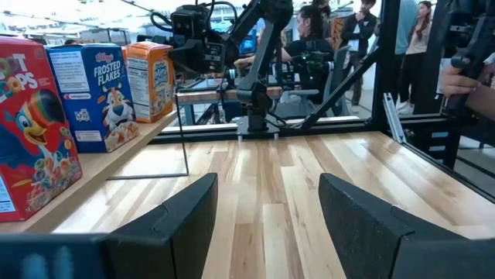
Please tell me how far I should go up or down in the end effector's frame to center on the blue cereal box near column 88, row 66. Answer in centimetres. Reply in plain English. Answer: The gripper should go 4.0 cm up.
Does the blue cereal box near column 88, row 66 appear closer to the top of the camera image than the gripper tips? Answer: Yes.
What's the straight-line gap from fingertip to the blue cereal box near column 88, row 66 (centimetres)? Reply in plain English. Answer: About 26.1 cm straight-line.
